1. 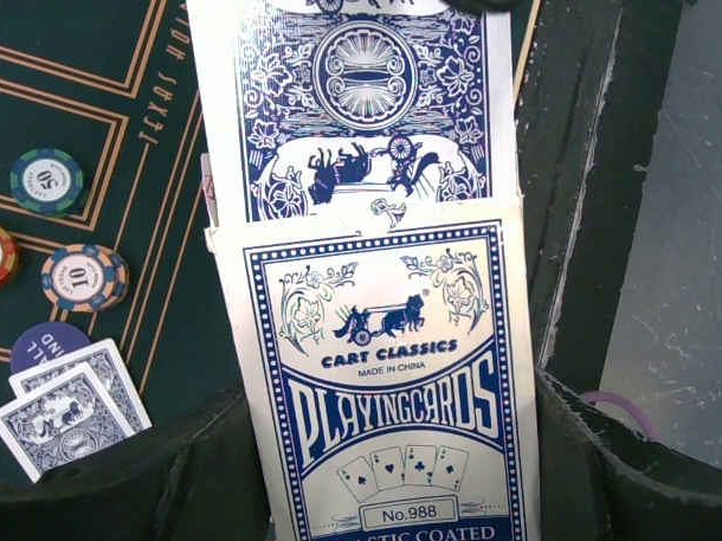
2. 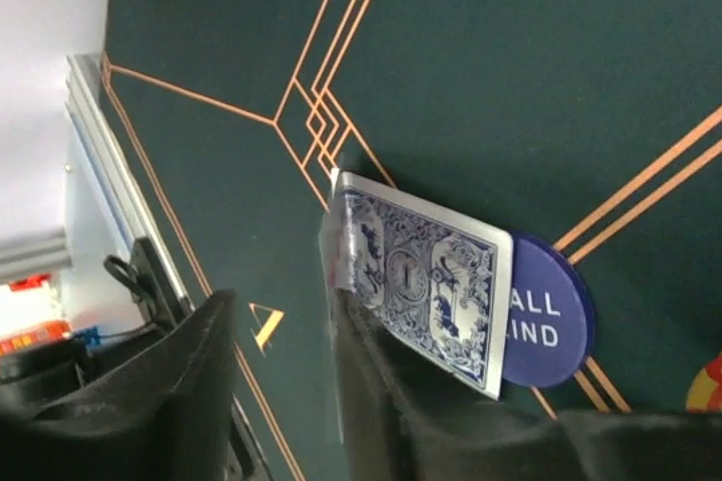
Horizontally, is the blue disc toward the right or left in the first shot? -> left
